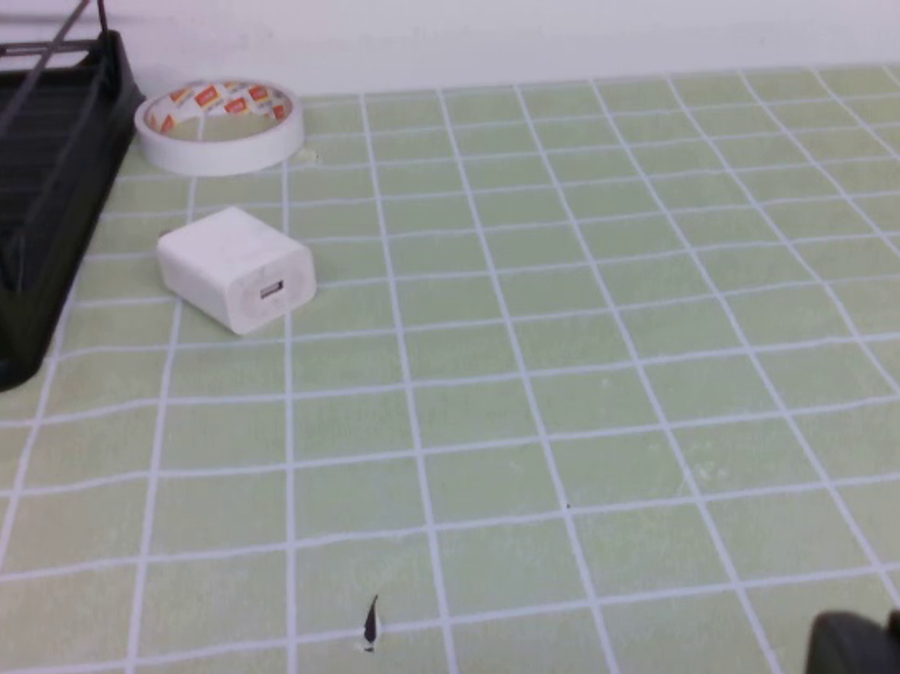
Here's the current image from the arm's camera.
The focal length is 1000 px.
From this photo, how wide is the white block at (244,272)? Measure in millimeters.
I'd put it at 61 millimetres.
what is distance of the white block at (244,272) to the camera
Measure in millimeters.
419 millimetres from the camera.
